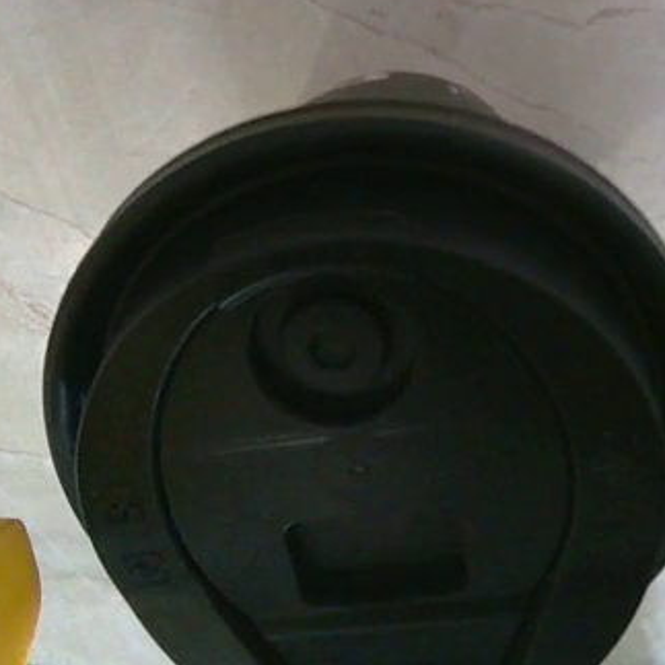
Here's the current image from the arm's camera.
the depth at the black lid at (379, 396) in cm? No need to be exact. Leave out the unit. Answer: 9
I'd like to know the vertical offset, gripper frame, from my fingers' line to the black lid at (379, 396). I need it in cm. No need to be exact. Leave out the unit. Count up as positive. Answer: +2
